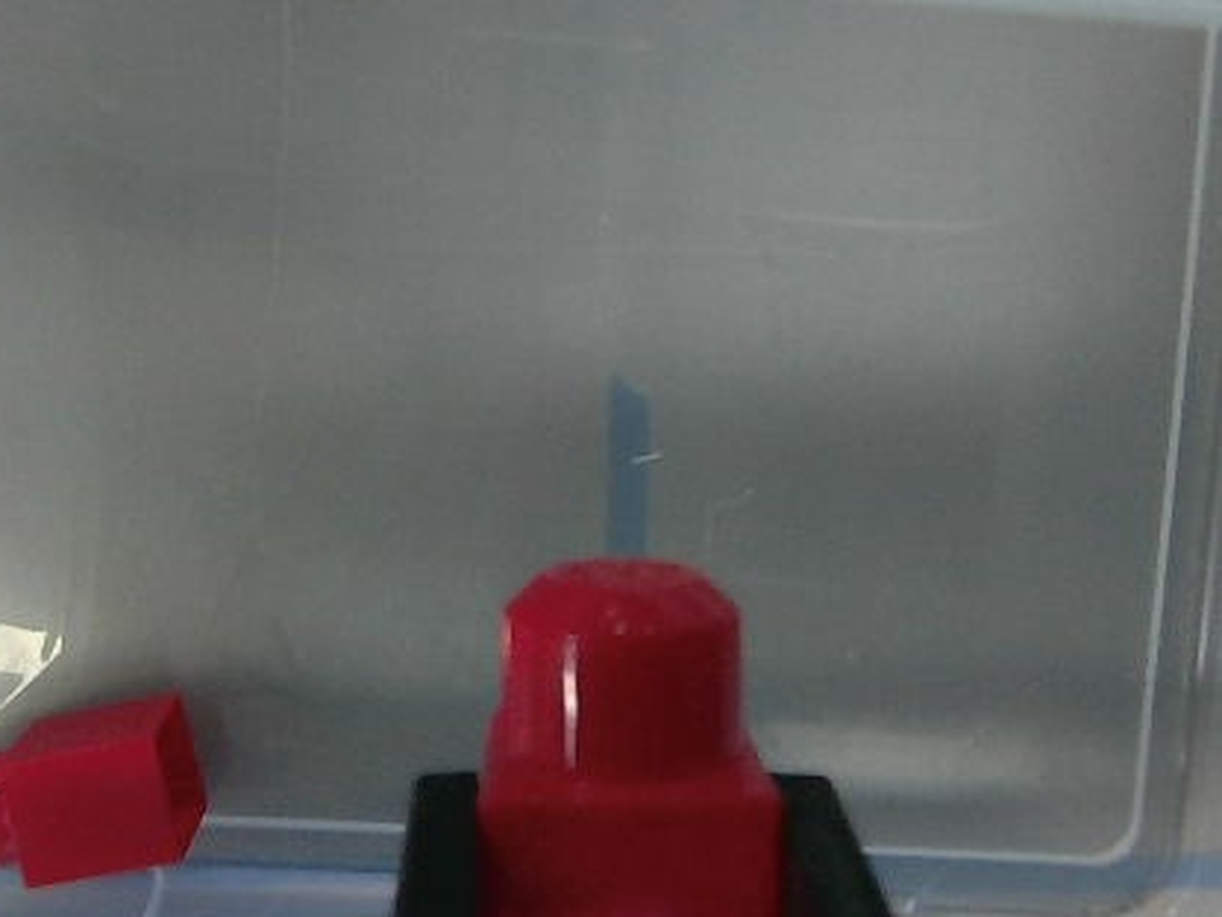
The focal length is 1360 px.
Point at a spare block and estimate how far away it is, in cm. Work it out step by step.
Position in the image: (69, 792)
Endpoints: (52, 716), (84, 880)
Apparent size = sqrt((84 - 52)**2 + (880 - 716)**2) = 167 px
Real size ~ 3.9 cm
Depth = focal length * real size / apparent size = 1360 * 3.9 / 167 = 31.8 cm
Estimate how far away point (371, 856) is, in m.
0.342
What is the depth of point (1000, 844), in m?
0.347
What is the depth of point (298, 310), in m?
0.330
